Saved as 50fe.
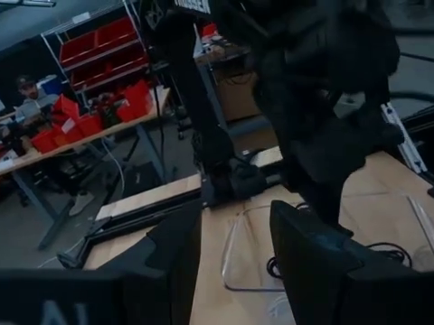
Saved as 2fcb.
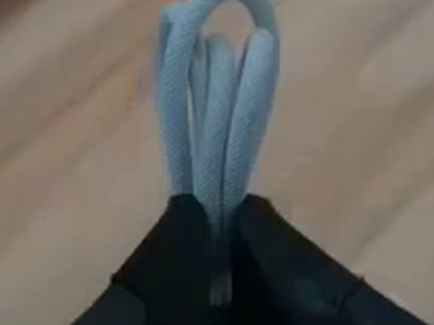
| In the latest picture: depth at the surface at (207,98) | 0.1 m |
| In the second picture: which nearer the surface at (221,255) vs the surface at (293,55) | the surface at (221,255) |
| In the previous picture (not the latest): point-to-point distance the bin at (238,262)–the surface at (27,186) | 2.7 m |
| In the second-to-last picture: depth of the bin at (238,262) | 0.5 m |
